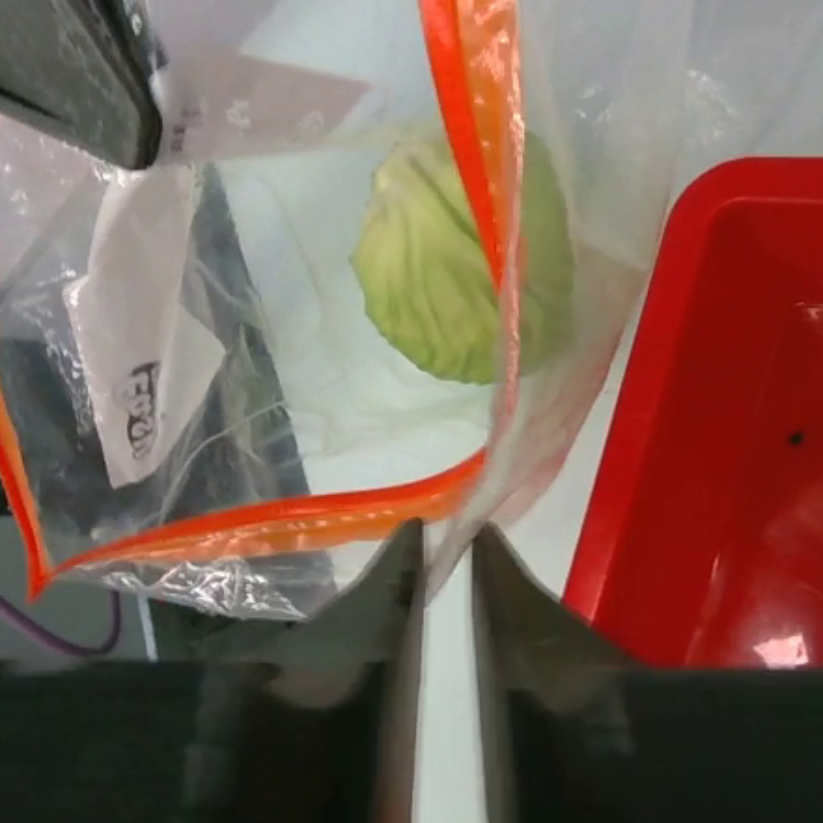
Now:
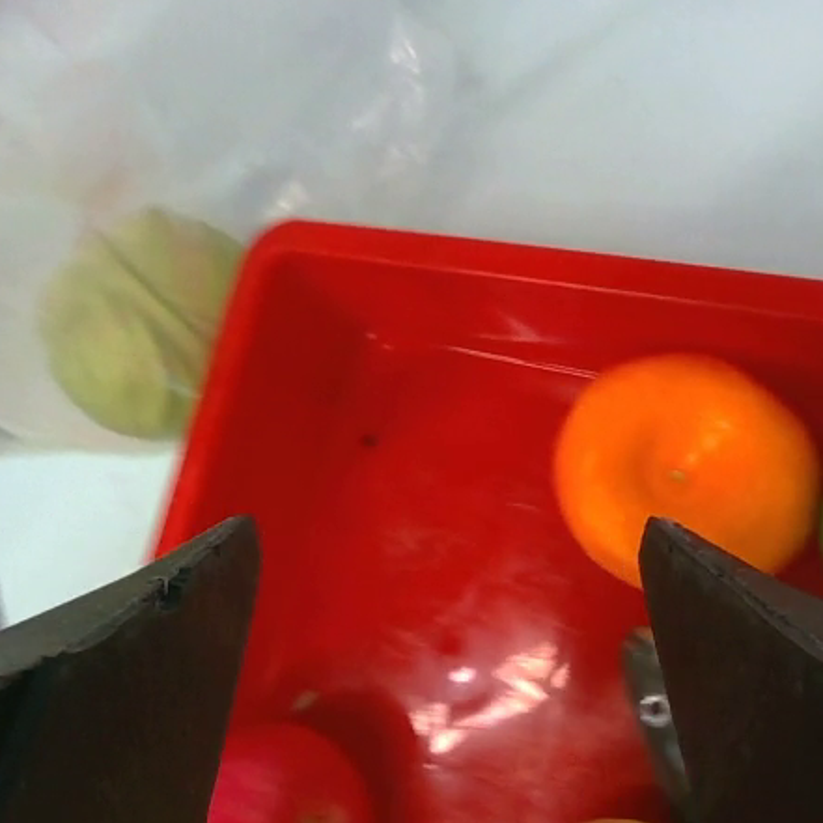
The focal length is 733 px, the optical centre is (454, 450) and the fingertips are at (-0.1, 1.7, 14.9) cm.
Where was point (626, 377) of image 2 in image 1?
out of view
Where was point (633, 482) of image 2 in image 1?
out of view
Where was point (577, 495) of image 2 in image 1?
out of view
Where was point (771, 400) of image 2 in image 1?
out of view
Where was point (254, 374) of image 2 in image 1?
[685, 364]
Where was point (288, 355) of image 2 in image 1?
[718, 337]
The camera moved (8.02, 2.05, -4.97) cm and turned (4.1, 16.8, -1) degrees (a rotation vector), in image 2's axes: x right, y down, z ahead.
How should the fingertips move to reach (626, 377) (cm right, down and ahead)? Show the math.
Match in image 1: out of view, so can't triangulate
Estimated depth ≈ 24.0 cm
Right of the camera = (x - centre x) * depth / focal length = (626 - 454) * 24.0 / 733 = 5.6 cm
Down from the camera = (y - centre y) * depth / focal length = (377 - 450) * 24.0 / 733 = -2.4 cm
From the fingertips = (right, down, depth) - fingertips = (5.6, -2.4, 24.0) - (-0.1, 1.7, 14.9) = (5.7, -4.1, 9.1) cm
Between the fingers? no
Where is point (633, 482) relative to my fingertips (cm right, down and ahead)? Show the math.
Match in image 1: out of view, so can't triangulate
Estimated depth ≈ 23.0 cm
Right of the camera = (x - centre x) * depth / focal length = (633 - 454) * 23.0 / 733 = 5.6 cm
Down from the camera = (y - centre y) * depth / focal length = (482 - 450) * 23.0 / 733 = 1.0 cm
From the fingertips = (right, down, depth) - fingertips = (5.6, 1.0, 23.0) - (-0.1, 1.7, 14.9) = (5.7, -0.7, 8.1) cm
Between the fingers? no
